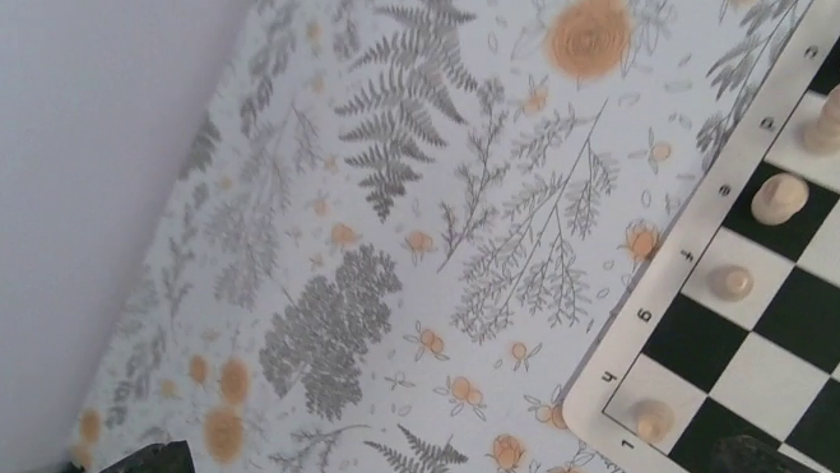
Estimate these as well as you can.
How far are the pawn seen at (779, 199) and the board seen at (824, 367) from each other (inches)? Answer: 3.2 inches.
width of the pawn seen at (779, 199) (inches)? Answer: 0.7 inches.
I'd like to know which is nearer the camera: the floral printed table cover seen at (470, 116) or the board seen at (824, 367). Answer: The board.
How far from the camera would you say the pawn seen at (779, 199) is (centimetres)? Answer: 23.7 centimetres.
